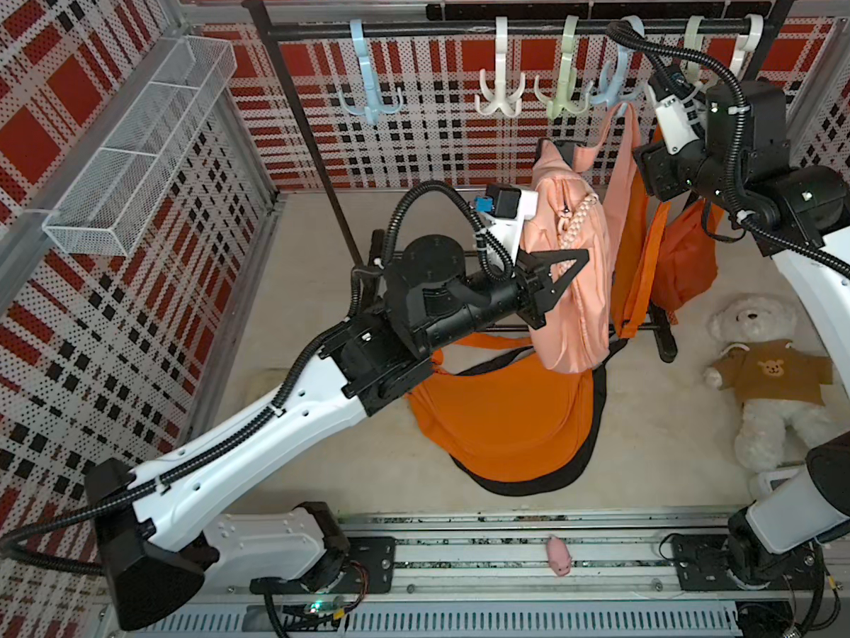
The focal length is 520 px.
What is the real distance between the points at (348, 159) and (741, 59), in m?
0.87
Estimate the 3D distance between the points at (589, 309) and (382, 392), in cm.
25.4
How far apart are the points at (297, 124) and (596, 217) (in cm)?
43.2
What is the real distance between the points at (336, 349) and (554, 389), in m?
0.49
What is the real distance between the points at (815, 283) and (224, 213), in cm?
106.9
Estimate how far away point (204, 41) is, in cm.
89.8
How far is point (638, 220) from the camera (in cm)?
86.5
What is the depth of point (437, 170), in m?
1.26
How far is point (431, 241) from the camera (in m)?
0.47
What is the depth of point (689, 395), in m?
0.92
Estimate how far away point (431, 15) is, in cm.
89.6
